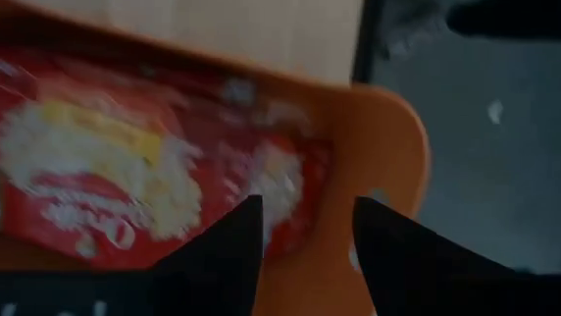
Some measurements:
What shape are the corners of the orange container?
Rounded
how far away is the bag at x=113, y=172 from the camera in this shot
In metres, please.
0.168
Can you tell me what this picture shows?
A dim, blurry view of a shiny red package lying in an orange container, with the dark fingers of a gripper reaching in from the bottom edge.
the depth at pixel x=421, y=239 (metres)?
0.072
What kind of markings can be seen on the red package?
Pale yellow and white printed shapes with lettering
